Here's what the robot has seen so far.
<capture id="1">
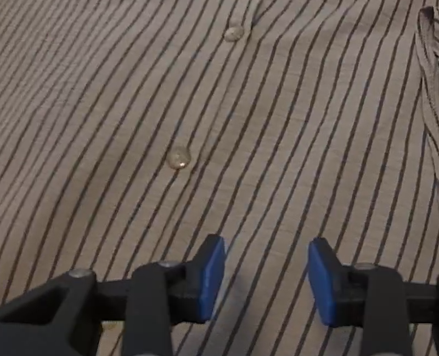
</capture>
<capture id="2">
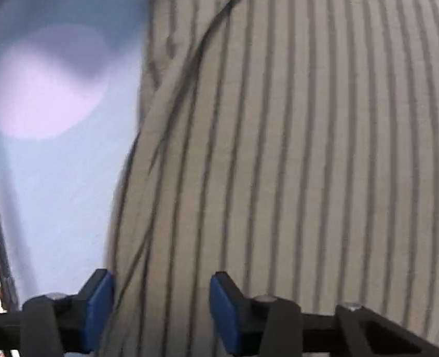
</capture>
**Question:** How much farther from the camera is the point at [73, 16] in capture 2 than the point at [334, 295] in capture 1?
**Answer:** 0.104 meters

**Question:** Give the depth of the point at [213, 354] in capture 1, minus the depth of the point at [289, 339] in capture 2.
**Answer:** 0.116 meters

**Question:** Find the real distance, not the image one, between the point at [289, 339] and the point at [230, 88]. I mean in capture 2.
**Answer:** Around 0.133 meters

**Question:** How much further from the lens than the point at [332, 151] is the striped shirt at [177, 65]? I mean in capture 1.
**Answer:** Around 0.037 meters

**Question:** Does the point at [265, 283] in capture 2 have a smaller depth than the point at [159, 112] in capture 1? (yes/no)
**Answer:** Yes

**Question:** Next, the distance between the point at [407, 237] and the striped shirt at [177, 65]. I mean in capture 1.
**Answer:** Around 0.174 meters

